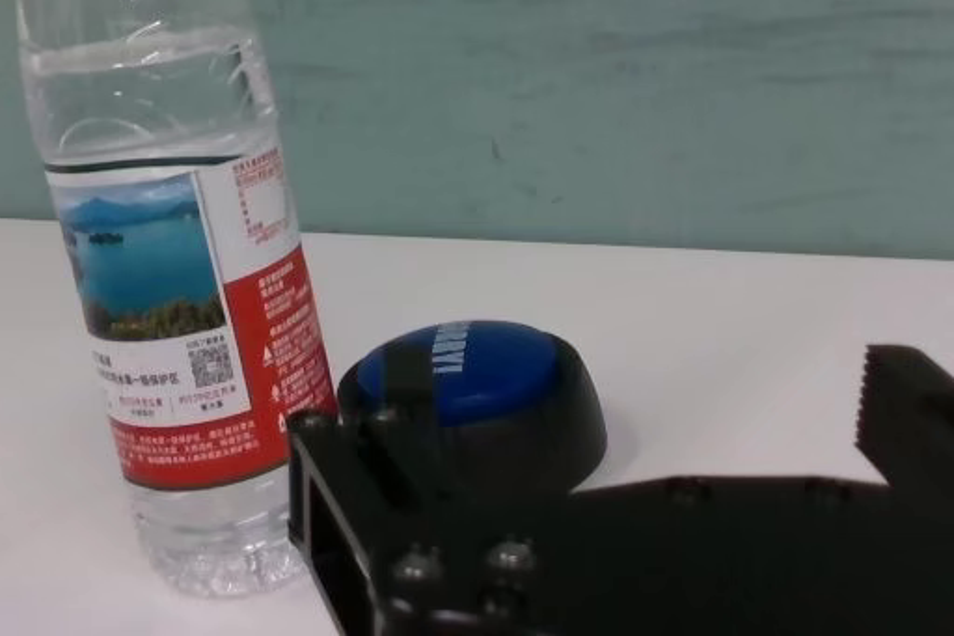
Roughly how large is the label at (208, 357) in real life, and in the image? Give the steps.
Real size ≈ 8.5 cm
Endpoints: (163, 161), (236, 477)
Size in the image = sqrt((236 - 163)^2 + (477 - 161)^2) = 324 px
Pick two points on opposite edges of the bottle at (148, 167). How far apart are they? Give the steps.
Real size ≈ 5.9 cm
Endpoints: (52, 193), (275, 134)
Size in the image = sqrt((275 - 52)^2 + (193 - 134)^2) = 231 px
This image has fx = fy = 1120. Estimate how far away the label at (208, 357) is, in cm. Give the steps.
Distance from the camera = focal length * real size / size in the image = 1120 * 8.5 / 324 = 29.4 cm
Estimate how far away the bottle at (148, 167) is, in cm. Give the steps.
Distance from the camera = focal length * real size / size in the image = 1120 * 5.9 / 231 = 28.6 cm
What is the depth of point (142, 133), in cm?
27.4
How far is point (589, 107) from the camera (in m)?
0.54
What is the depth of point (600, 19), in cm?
52.3
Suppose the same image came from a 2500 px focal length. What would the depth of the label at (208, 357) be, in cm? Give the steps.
Distance from the camera = focal length * real size / size in the image = 2500 * 8.5 / 324 = 65.6 cm
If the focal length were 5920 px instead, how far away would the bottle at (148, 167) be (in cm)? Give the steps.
Distance from the camera = focal length * real size / size in the image = 5920 * 5.9 / 231 = 151.2 cm
